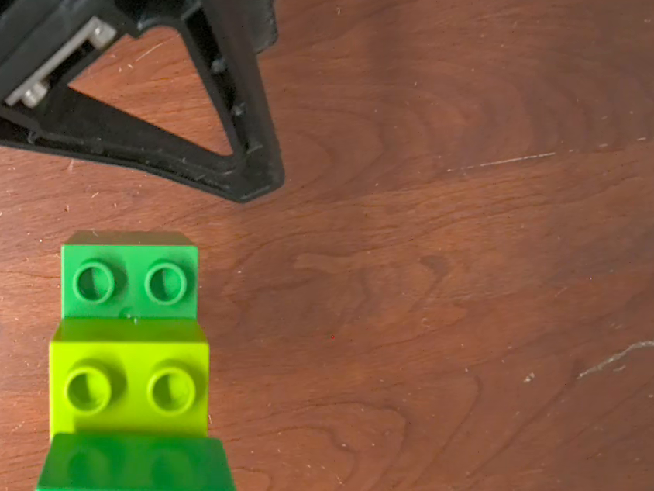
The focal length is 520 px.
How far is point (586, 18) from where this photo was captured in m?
0.307

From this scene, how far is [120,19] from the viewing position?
0.092 meters

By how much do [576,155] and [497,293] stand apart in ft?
0.236

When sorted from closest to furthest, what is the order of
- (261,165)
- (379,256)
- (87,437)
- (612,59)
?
(87,437)
(261,165)
(379,256)
(612,59)

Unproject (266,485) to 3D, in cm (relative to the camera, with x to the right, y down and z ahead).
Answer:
(-3.2, 11.7, 27.6)

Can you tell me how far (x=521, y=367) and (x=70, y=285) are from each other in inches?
10.58

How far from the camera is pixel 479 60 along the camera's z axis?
0.290m

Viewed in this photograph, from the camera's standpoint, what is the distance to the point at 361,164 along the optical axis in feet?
0.900

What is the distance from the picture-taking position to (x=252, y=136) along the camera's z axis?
13.4cm

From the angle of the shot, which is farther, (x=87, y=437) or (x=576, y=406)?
(x=576, y=406)

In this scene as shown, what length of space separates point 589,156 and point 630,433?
0.139 meters

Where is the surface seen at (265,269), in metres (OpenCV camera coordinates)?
(-0.031, 0.011, 0.262)

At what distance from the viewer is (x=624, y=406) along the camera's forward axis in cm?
34.3

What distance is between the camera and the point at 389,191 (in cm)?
28.1

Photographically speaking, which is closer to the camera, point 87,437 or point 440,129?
point 87,437

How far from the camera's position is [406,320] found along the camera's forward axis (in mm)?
293

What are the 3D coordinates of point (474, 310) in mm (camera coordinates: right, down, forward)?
(67, 31, 305)

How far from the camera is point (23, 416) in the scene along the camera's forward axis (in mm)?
224

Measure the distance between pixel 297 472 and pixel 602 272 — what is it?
0.590 ft

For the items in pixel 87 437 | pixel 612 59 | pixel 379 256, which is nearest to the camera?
pixel 87 437

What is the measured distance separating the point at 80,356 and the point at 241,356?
0.587 ft

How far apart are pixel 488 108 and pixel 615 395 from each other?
158 millimetres

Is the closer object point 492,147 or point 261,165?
point 261,165
